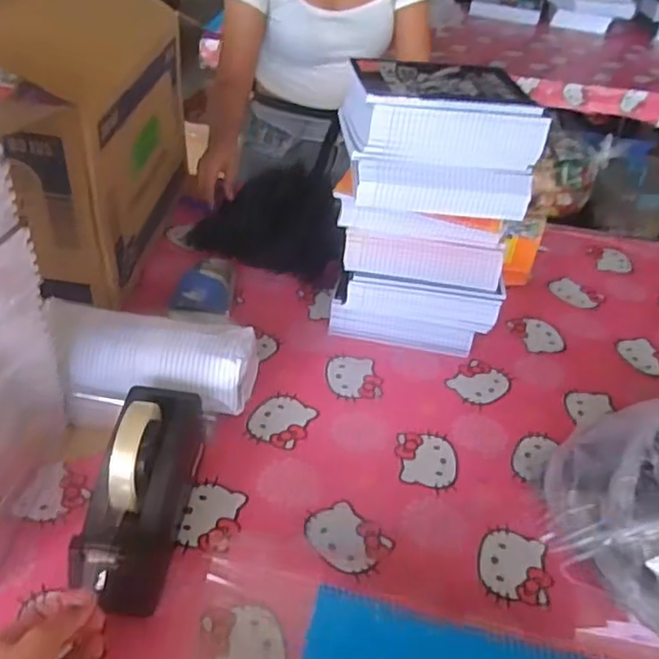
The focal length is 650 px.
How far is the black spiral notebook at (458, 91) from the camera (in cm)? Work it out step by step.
Edges: (352, 85), (533, 100)
True size ~ 21.7 cm
Size in the image = sqrt((533 - 352)**2 + (100 - 85)**2) = 182 px
Distance from the camera = focal length * true size / size in the image = 650 * 21.7 / 182 = 77.5 cm
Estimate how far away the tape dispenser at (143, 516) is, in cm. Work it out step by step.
Edges: (167, 389), (104, 609)
True size ~ 22.0 cm
Size in the image = sqrt((167 - 104)**2 + (609 - 389)**2) = 229 px
Distance from the camera = focal length * true size / size in the image = 650 * 22.0 / 229 = 62.4 cm
